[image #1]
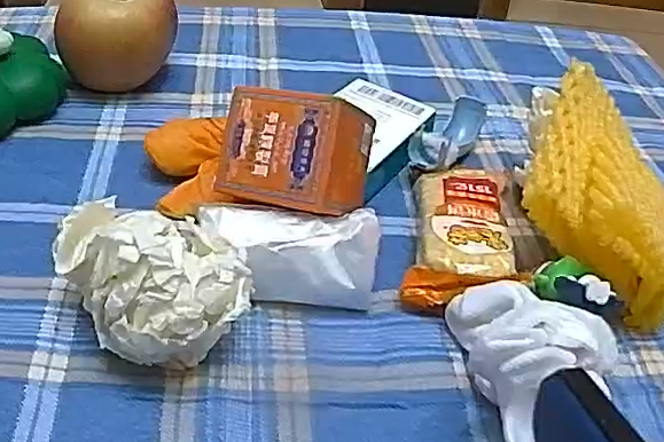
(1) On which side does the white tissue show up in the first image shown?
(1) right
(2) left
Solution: 2
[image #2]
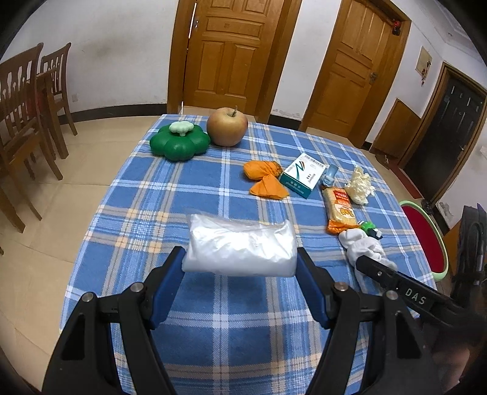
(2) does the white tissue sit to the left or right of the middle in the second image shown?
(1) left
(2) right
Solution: 2
